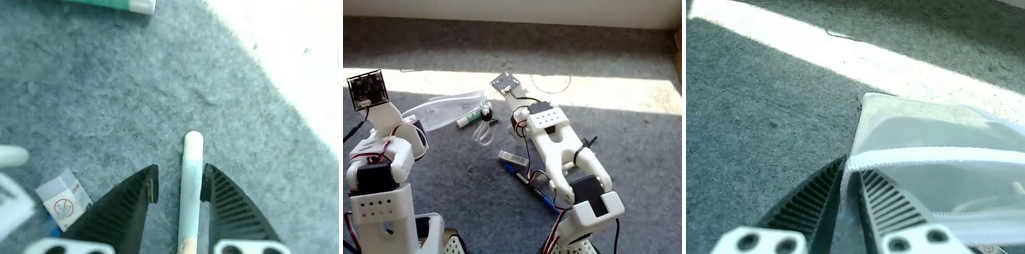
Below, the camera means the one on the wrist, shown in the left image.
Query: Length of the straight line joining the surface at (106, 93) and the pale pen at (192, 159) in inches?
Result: 2.4 inches
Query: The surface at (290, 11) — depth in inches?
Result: 5.4 inches
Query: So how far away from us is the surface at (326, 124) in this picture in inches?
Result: 5.9 inches
